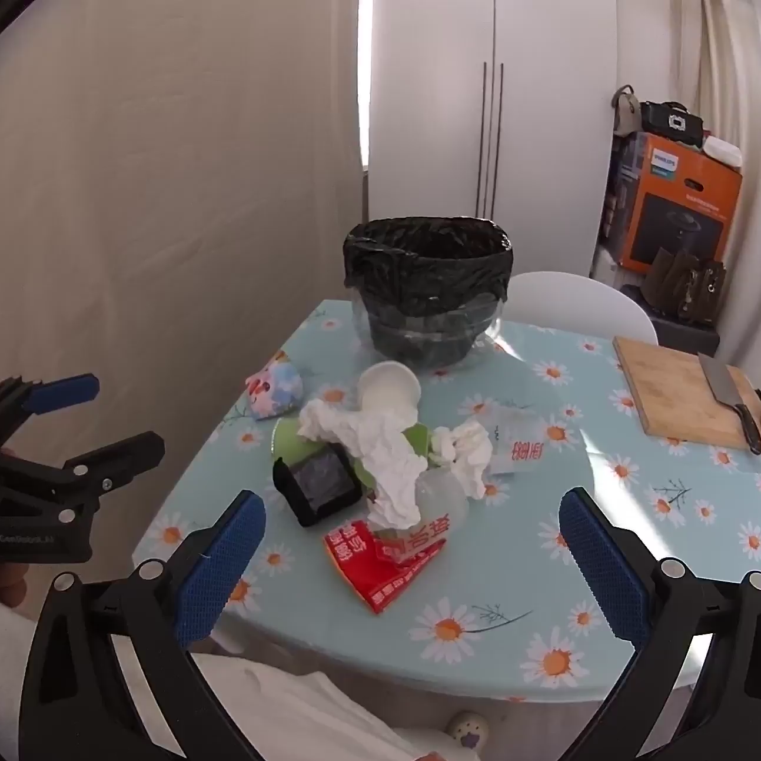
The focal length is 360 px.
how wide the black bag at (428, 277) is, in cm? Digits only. 19.4
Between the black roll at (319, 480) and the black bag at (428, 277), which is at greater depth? black bag
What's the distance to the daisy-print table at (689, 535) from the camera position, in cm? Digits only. 31.4
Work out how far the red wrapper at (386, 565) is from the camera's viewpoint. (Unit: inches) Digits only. 11.8
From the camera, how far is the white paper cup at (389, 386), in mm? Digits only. 393
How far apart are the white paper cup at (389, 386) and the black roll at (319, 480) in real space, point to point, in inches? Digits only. 5.0
